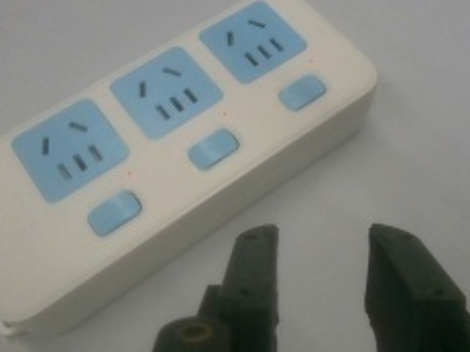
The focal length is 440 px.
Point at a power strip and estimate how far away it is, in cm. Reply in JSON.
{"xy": [88, 196], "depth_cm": 15.7}
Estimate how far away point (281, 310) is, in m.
0.173
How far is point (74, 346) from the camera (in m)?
0.167
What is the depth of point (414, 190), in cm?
19.2
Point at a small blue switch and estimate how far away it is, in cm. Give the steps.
Location: (119, 208)
Edges: (91, 227), (137, 197)
Apparent size = √((137 − 91)² + (227 − 197)²) = 55 px
Physical size ≈ 1.9 cm
Distance = focal length × physical size / apparent size = 440 × 1.9 / 55 = 15.2 cm
